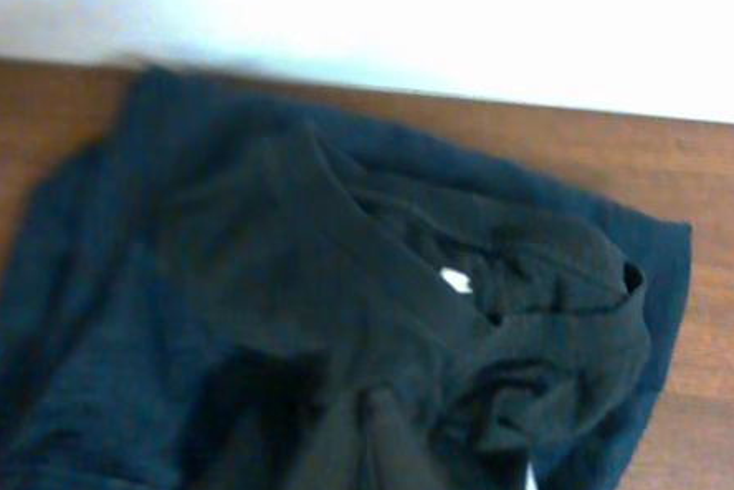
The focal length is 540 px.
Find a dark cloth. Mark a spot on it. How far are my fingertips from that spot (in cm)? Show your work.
Where the fingertips would meet: pixel (363, 415), depth ~ 9.5 cm
Dark cloth: pixel (247, 369), depth ~ 22.7 cm
Forward = object depth - fingertip depth = 22.7 - 9.5 = 13.2 cm
Right of the fingertips ~ -5.1 cm
Down from the fingertips ~ 2.8 cm
Straight-line distance = sqrt(forward**2 + right**2 + down**2) = sqrt(13.2**2 + (-5.1)**2 + 2.8**2) = 14.4 cm
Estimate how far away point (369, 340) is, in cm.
21.8
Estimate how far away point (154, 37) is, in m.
0.28
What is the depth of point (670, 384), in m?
0.27
